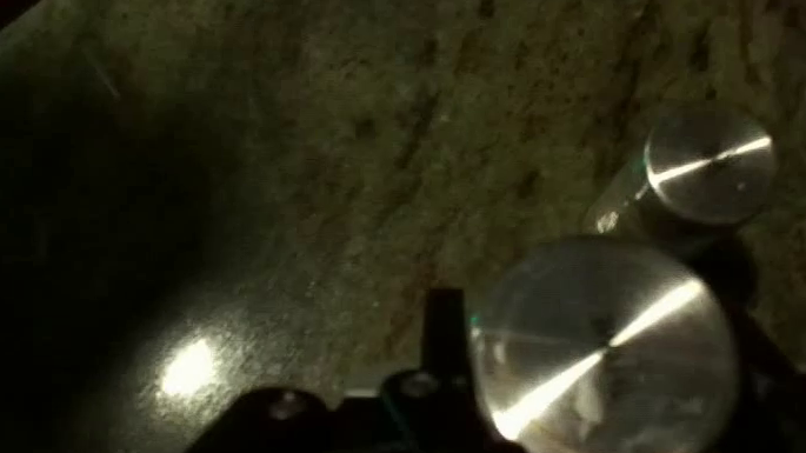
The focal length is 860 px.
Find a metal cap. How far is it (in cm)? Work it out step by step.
Position in the image: (607, 367)
Endpoints: (498, 282), (715, 441)
Apparent span = sqrt((715 - 498)**2 + (441 - 282)**2) = 269 px
Actual span ~ 4.3 cm
Depth = focal length * actual span / apparent span = 860 * 4.3 / 269 = 13.7 cm
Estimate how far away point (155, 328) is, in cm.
34.0
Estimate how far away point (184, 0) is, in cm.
38.0
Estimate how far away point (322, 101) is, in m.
0.37
